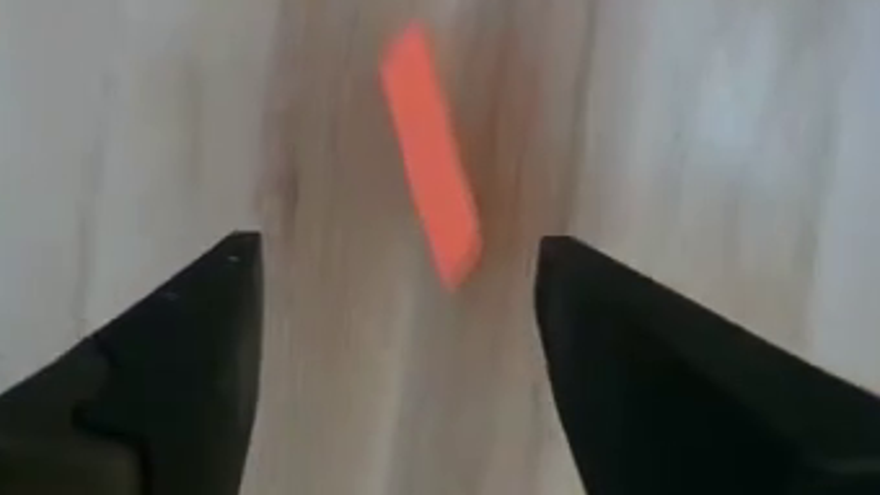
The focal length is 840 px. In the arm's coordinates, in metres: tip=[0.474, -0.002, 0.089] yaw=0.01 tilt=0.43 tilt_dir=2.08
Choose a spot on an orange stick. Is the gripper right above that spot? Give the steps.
Orange stick: at (443, 200)
Going straight down, the gripper lands at: (451, 209)
Offset right in the image ~ -0.002 m
Offset up in the image ~ 0.002 m
Image right, in the arm's axes = (cos(yaw), sin(yaw)) = (cos(0.01), sin(0.01)) = (1.000, 0.010)
Image up, in the arm's axes = (-sin(yaw), cos(yaw)) = (-0.010, 1.000)
Move = offset right * image right + offset up * image up = -0.002 * (1.000, 0.010) + 0.002 * (-0.010, 1.000) = (-0.002, 0.002) m
New position = tip + move = (0.474, -0.002) + (-0.002, 0.002) = (0.472, 0.000) m
Distance to move = sqrt((-0.002)**2 + 0.002**2) = 0.003 m
Lined up (within 0.02 m)? 0.003 < 0.02, so yes
